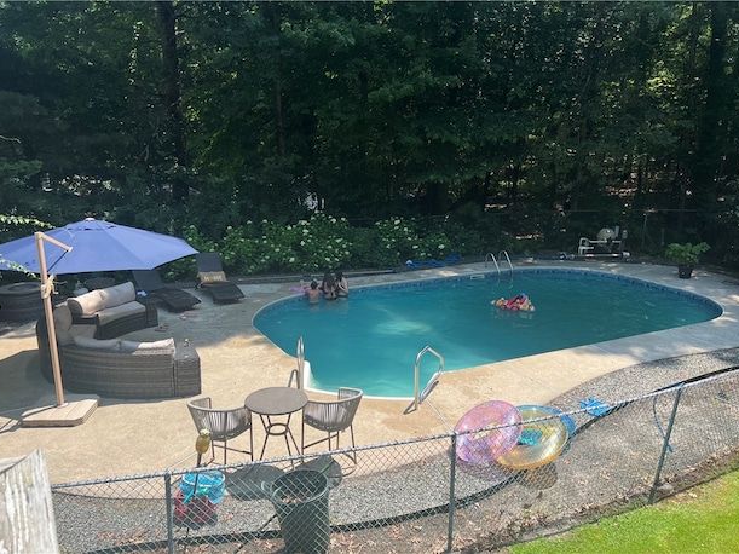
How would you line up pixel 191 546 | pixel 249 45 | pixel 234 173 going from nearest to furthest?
pixel 191 546 < pixel 249 45 < pixel 234 173

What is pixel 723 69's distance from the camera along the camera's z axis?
18.3 meters

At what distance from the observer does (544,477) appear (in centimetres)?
585

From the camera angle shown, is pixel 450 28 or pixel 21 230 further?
pixel 450 28

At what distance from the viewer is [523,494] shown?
5.61 m

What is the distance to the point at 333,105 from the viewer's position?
1734 centimetres

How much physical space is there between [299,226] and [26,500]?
15.1 meters

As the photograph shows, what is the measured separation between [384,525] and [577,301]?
1083cm

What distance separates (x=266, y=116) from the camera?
1950 cm

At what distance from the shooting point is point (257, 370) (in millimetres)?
8682

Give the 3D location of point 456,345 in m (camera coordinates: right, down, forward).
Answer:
(1.79, 1.40, 11.40)

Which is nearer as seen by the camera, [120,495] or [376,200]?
[120,495]

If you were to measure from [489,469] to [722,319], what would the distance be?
27.2ft

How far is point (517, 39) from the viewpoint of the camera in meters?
18.9

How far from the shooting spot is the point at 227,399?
7.65m

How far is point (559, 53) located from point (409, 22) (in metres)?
5.29

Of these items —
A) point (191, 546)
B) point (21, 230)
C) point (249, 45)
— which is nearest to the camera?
point (191, 546)

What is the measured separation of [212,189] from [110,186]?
3.18m

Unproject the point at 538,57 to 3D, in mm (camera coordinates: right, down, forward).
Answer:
(5657, -7333, 18581)

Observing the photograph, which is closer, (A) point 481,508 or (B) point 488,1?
(A) point 481,508

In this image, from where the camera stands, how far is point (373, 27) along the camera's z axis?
52.2ft

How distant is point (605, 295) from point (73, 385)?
499 inches

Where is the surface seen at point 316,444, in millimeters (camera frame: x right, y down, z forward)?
(-612, 1928, 6393)
